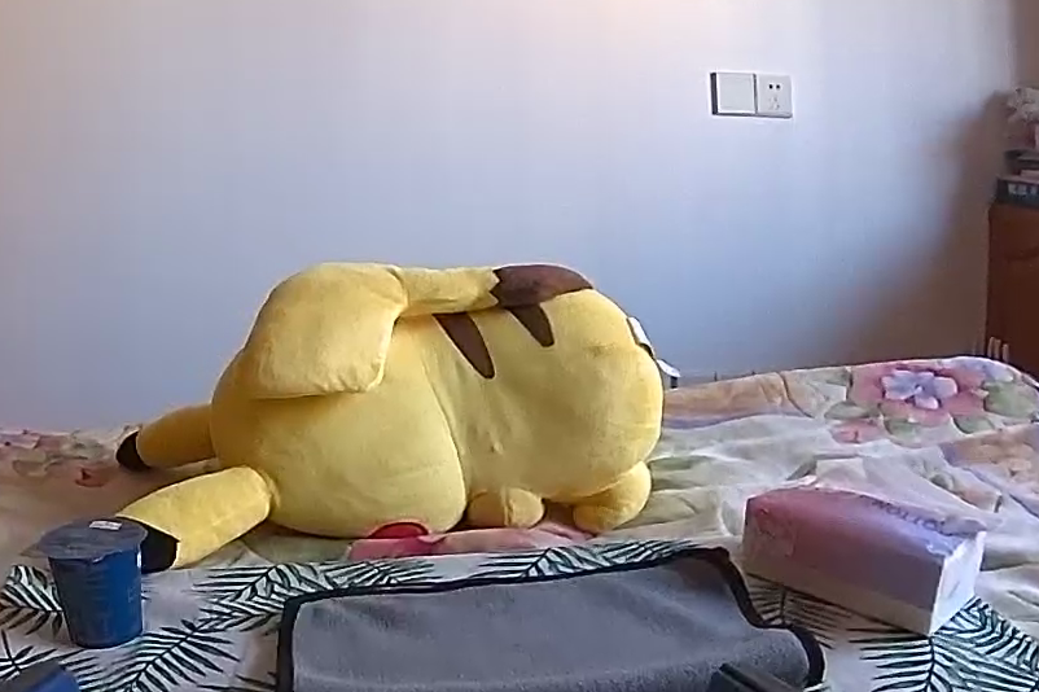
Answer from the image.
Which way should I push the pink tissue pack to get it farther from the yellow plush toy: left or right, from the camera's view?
Right
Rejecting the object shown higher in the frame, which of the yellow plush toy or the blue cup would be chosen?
The blue cup
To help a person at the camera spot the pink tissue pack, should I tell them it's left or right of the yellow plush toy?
Right
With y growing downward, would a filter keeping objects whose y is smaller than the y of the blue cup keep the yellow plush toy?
Yes
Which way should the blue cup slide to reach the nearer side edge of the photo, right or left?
Left
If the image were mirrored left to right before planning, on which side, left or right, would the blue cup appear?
Right
